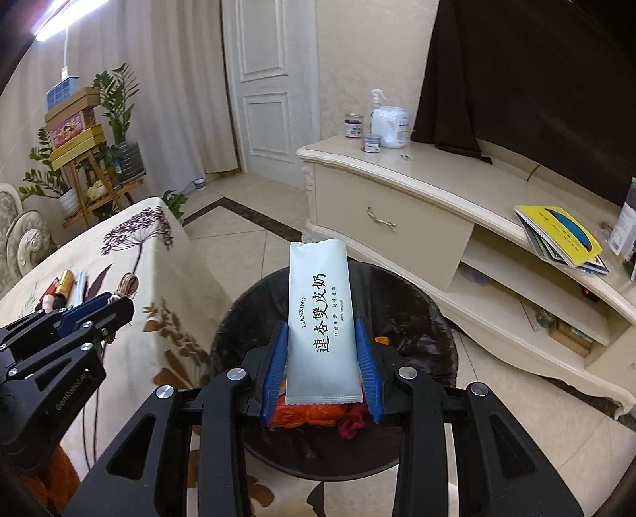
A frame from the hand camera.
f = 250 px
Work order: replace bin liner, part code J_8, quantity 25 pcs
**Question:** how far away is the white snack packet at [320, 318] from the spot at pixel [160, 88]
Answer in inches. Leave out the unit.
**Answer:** 81.8

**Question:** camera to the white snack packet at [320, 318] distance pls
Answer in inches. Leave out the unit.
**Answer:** 4.6

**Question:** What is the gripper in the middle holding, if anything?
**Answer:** a white packet with Chinese lettering

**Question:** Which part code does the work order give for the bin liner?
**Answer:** J_8

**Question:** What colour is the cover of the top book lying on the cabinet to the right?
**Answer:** mostly yellow

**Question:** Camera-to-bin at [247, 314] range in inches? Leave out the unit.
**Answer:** 11.8

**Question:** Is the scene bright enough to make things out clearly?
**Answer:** Yes, the room is brightly lit and most things look sharp.

